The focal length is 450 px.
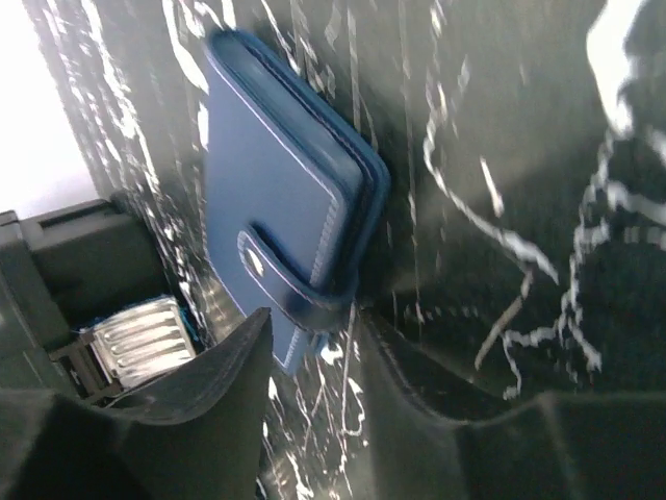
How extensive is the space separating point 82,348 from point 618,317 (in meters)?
0.360

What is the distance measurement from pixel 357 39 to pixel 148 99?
17.8cm

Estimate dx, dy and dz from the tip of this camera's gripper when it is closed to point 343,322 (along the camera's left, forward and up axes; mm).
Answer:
(-10, 3, -4)

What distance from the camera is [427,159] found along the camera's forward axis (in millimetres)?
104

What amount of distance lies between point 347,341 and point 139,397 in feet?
0.350

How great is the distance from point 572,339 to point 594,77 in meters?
0.050

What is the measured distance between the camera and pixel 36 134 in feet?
1.629

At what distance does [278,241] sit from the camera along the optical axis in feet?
0.463

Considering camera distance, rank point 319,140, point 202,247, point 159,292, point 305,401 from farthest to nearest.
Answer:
point 159,292 > point 202,247 > point 305,401 > point 319,140

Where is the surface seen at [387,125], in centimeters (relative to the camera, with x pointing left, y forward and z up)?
(-1.3, 10.9, 3.0)

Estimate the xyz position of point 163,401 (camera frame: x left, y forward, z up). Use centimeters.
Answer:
(2.6, 6.9, -2.4)

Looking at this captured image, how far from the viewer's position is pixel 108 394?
1.169 ft

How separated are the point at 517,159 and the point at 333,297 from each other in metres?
0.071

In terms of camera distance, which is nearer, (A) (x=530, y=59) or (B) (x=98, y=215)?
(A) (x=530, y=59)

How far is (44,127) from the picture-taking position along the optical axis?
499 mm

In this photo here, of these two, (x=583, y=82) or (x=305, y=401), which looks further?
(x=305, y=401)

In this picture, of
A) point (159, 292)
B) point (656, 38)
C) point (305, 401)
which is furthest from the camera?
point (159, 292)

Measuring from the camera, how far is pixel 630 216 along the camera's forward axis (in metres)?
0.074

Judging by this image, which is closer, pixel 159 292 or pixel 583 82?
pixel 583 82

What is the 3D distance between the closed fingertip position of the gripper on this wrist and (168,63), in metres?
0.137

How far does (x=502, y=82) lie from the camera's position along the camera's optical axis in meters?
0.082

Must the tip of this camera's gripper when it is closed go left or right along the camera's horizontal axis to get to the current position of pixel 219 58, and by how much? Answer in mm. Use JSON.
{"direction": "left", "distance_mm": 27}

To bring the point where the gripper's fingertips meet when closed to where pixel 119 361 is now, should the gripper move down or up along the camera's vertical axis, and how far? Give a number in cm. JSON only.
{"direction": "down", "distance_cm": 6.9}

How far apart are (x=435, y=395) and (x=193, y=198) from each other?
204mm

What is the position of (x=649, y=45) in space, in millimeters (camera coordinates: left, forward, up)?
(-44, 63, 28)

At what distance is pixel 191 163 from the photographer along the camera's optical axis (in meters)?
0.228

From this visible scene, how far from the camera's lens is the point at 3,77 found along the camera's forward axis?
1.527ft
